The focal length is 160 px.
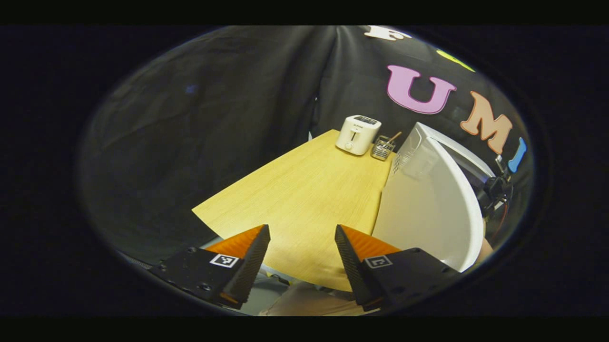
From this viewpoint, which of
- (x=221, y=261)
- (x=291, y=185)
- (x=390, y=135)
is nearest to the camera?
(x=221, y=261)

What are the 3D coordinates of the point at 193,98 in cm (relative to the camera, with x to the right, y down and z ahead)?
(-30.4, -23.4, 28.2)

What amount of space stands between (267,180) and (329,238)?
22.9 cm

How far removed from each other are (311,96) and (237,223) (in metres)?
0.732

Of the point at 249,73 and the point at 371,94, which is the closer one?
the point at 249,73

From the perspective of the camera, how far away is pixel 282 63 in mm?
416

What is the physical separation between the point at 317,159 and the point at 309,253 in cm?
35.8

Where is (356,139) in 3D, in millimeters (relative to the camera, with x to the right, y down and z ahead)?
(200, -146, 543)

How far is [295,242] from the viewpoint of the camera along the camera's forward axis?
27.0 cm

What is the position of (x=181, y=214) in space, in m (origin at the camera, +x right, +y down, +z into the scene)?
(-0.488, 0.186, 0.438)

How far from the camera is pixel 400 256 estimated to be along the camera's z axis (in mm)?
64

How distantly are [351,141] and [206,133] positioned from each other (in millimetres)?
519

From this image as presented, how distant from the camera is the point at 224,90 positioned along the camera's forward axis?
0.345 meters

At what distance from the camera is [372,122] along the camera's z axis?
0.583 m

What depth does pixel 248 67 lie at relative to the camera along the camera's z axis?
346mm

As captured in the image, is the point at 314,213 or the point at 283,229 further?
the point at 314,213

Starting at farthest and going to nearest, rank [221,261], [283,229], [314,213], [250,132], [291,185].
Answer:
[250,132], [291,185], [314,213], [283,229], [221,261]

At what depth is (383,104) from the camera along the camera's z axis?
1.947 ft

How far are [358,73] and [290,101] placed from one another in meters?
0.384

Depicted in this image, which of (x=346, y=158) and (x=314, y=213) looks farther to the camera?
(x=346, y=158)

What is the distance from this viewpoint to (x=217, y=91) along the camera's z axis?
330 mm

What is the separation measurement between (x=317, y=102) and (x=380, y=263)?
0.855 metres

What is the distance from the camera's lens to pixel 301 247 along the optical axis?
0.263m
